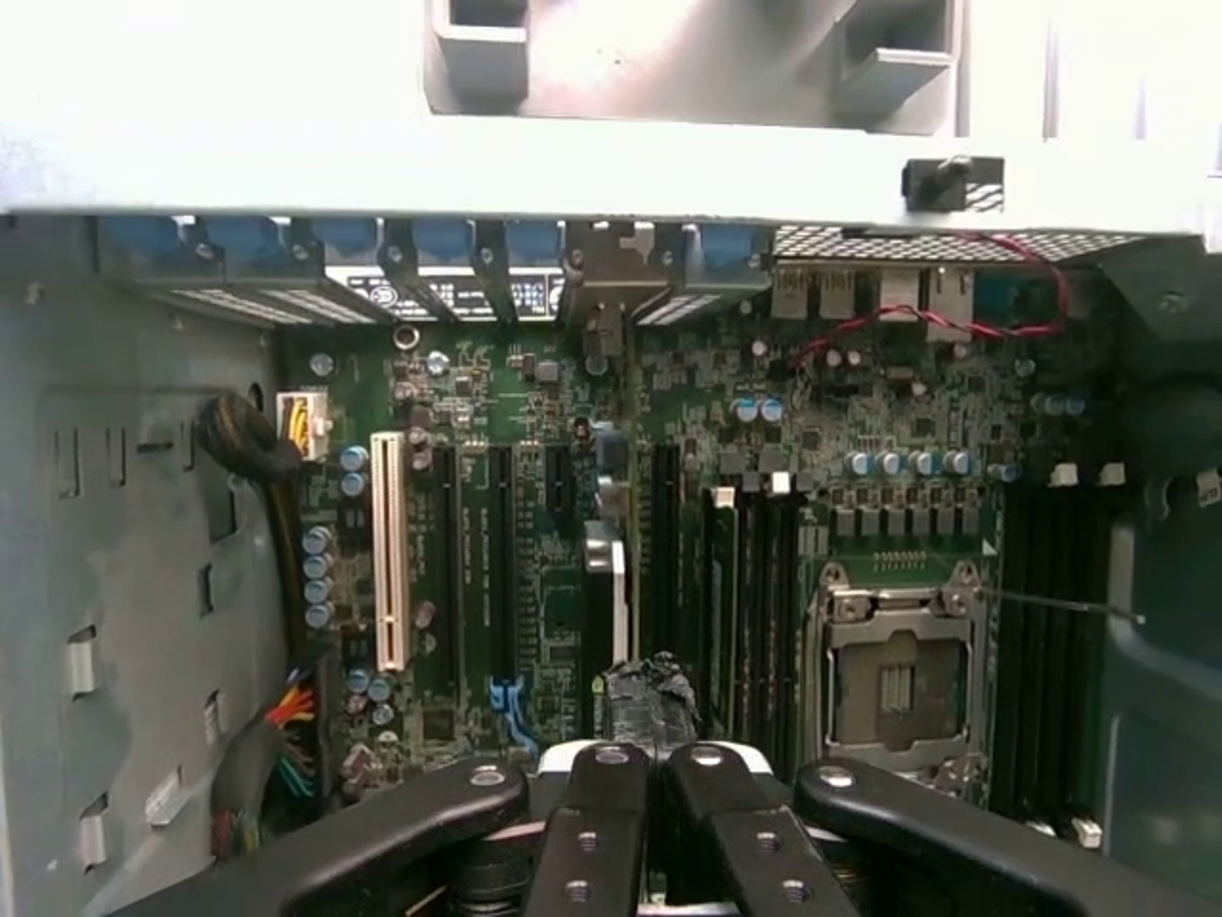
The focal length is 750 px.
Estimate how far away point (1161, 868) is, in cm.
28.6
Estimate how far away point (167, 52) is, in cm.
27.2
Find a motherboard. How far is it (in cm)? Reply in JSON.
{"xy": [718, 495], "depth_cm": 27.2}
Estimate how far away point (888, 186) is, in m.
0.14
